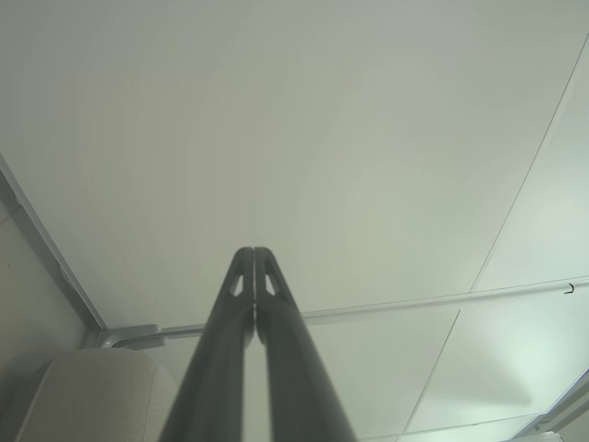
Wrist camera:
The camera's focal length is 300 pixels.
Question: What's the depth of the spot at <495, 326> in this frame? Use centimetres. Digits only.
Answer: 94.5

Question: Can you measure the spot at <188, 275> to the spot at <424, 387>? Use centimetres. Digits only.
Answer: 95.3

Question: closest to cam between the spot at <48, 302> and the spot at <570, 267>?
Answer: spot at <48, 302>

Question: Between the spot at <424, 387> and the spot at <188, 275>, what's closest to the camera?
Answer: spot at <188, 275>

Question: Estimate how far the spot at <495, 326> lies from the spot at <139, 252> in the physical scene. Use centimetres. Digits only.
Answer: 105.2

